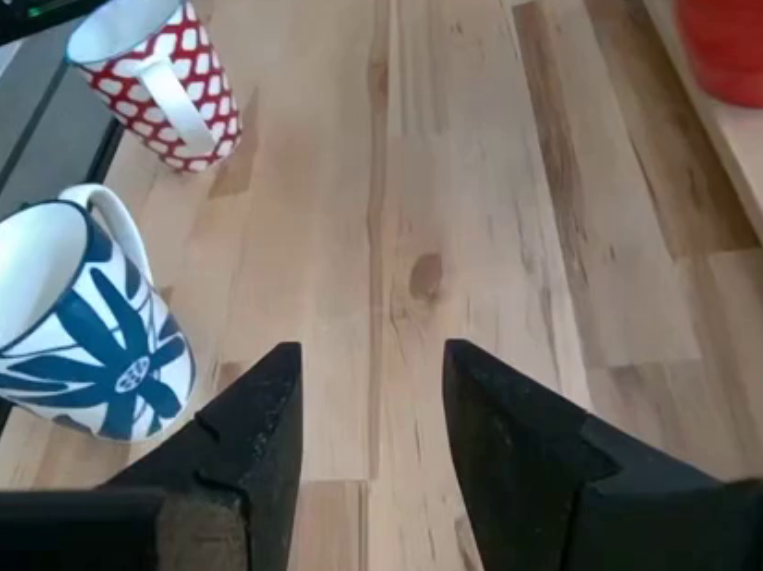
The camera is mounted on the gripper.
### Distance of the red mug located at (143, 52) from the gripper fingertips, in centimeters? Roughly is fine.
29 cm

